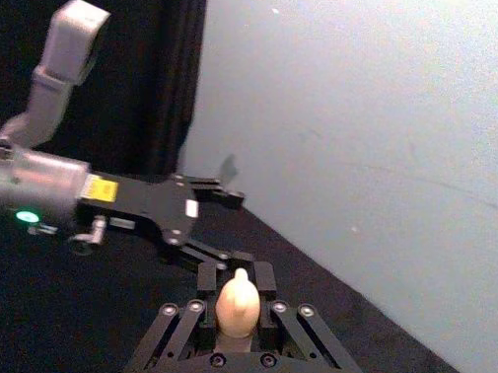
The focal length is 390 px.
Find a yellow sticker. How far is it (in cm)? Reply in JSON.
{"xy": [97, 189], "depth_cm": 32.1}
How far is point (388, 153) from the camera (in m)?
0.497
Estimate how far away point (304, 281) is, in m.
0.517
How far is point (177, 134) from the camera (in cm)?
98.6
